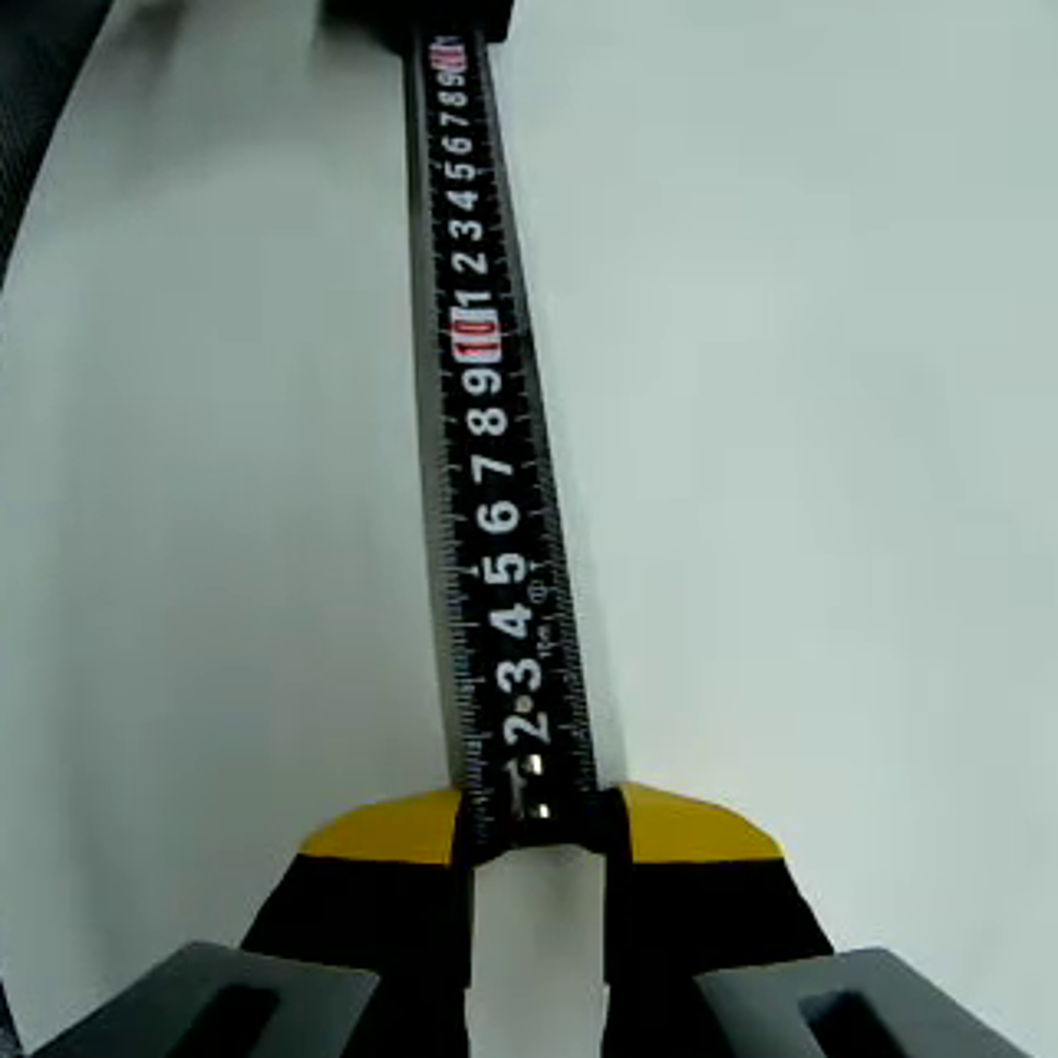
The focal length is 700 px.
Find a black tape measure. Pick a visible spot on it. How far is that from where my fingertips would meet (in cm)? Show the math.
Where the fingertips would meet: at (561, 761), depth ~ 12.5 cm
Black tape measure: at (502, 575), depth ~ 11.9 cm
Forward = object depth - fingertip depth = 11.9 - 12.5 = -0.6 cm
Right of the fingertips ~ -1.1 cm
Down from the fingertips ~ -3.9 cm
Total distance = sqrt(forward**2 + right**2 + down**2) = sqrt((-0.6)**2 + (-1.1)**2 + (-3.9)**2) = 4.1 cm
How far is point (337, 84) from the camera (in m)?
0.18
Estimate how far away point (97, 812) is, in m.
0.12
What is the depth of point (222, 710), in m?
0.13
